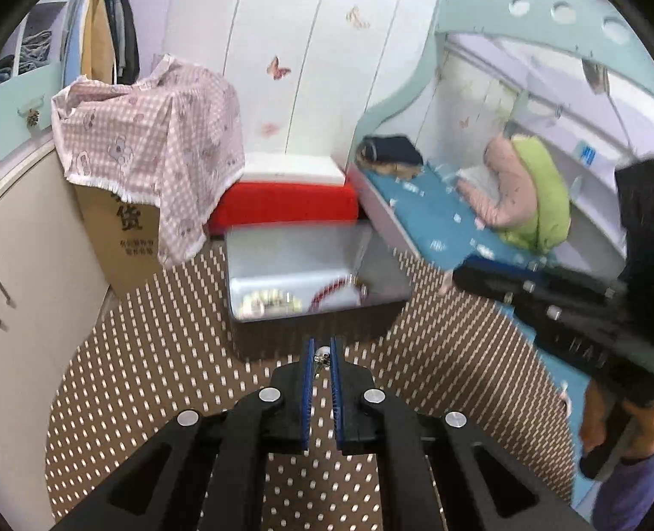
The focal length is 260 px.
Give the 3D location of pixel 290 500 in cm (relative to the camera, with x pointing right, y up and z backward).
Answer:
(-2.5, -16.1, -12.8)

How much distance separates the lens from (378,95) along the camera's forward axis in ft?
4.158

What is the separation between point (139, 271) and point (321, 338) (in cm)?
99.0

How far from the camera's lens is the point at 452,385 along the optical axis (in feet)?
0.721

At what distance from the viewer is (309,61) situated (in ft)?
3.507

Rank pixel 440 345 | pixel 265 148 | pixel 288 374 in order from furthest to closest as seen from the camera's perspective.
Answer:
1. pixel 265 148
2. pixel 440 345
3. pixel 288 374

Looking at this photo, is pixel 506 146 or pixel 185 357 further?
pixel 506 146

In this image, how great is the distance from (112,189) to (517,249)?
1.739 m

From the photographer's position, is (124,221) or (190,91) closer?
(190,91)

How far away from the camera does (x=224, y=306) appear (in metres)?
0.239

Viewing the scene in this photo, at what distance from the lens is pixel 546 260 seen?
113.9 centimetres

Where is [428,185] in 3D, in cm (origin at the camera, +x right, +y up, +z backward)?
(57.8, 45.9, -138.2)

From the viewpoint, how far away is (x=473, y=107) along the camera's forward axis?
135.2 centimetres

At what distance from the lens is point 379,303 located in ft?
0.639

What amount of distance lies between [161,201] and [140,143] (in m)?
0.180

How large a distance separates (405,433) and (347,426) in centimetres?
1.8

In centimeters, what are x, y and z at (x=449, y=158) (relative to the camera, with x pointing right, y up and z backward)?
(86.2, 76.6, -162.0)

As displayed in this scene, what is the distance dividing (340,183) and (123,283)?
112.6 cm

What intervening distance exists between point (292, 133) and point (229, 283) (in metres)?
1.403

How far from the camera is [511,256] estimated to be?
105.7cm

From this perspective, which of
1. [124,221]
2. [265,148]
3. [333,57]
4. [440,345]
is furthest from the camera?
[265,148]

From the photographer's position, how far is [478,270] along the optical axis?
13.6cm

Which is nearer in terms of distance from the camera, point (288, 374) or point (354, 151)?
point (288, 374)
